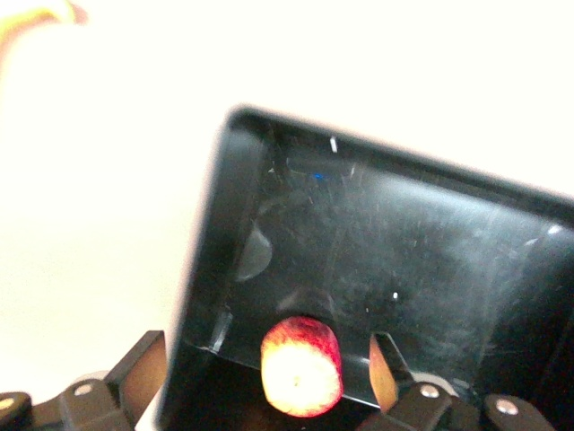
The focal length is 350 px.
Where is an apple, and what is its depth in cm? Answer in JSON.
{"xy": [301, 365], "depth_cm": 26.8}
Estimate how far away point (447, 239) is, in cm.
29.9
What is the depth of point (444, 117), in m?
0.286
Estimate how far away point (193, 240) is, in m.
0.328
